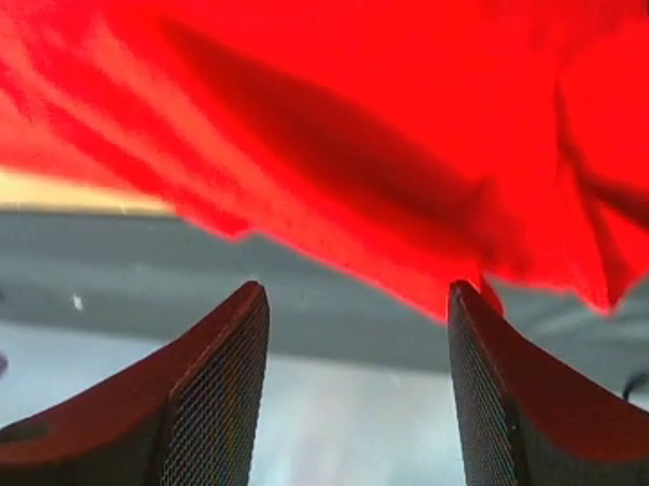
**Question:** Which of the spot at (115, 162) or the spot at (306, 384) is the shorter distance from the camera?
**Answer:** the spot at (115, 162)

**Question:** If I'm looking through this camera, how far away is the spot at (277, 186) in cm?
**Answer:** 21.1 centimetres

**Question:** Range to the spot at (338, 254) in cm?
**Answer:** 21.8 centimetres

